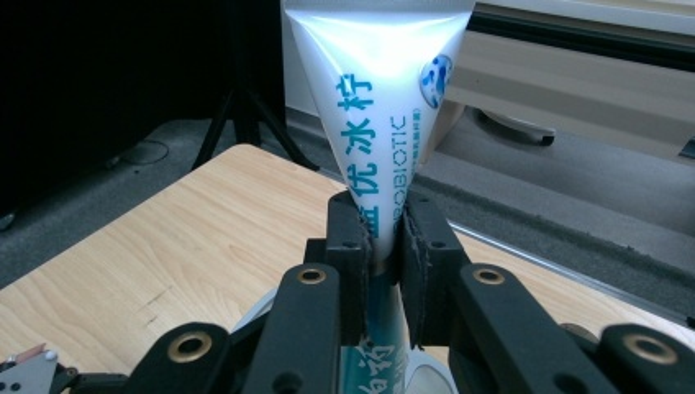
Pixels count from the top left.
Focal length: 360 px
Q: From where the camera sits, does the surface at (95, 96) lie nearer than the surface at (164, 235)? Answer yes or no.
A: No
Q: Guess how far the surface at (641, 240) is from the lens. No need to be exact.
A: 126 cm
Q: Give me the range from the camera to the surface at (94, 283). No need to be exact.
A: 39 cm
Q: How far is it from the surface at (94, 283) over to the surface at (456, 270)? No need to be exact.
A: 45 cm
